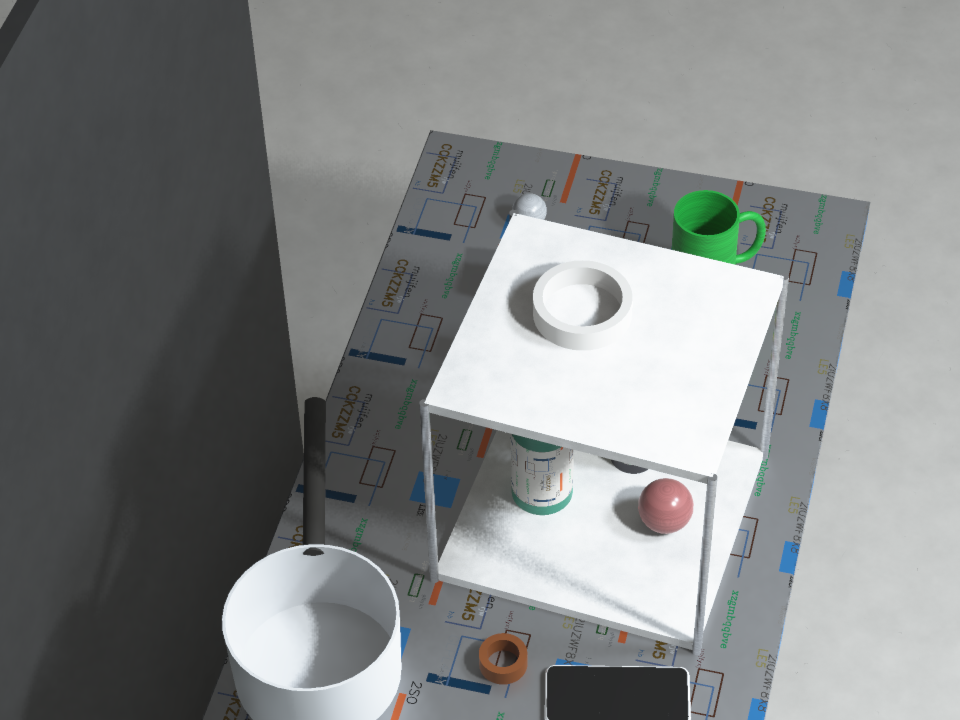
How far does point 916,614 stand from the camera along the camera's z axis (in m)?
3.245

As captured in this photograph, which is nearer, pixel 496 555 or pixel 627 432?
pixel 627 432

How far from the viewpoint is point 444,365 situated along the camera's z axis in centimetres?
219.0

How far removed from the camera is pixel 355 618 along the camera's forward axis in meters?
2.338

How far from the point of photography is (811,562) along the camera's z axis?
3.307 metres

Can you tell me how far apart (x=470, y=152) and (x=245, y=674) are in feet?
2.700

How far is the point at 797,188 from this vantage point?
12.458 feet

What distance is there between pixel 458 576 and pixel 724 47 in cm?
188.4

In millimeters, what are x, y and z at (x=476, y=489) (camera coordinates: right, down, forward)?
(-4, 135, 2431)

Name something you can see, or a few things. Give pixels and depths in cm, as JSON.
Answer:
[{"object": "ball", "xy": [530, 206], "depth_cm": 266.6}]

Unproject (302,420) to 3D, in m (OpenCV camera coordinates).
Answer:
(-0.267, 0.091, 3.497)

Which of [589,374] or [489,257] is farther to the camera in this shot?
[489,257]

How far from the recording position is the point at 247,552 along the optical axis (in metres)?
3.175

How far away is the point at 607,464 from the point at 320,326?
1242 millimetres

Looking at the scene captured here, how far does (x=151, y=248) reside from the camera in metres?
2.556

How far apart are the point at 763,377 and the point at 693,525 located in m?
0.228

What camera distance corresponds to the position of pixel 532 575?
235.8 cm

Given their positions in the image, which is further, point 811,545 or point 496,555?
point 811,545
